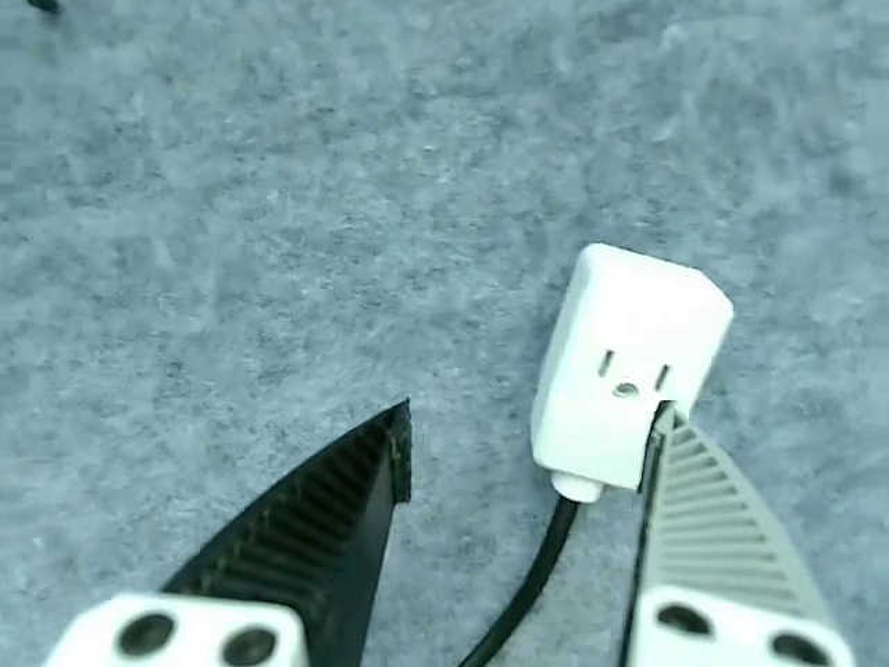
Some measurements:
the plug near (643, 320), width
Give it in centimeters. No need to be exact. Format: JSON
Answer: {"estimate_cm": 3}
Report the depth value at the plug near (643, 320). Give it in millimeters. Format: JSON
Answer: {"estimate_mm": 124}
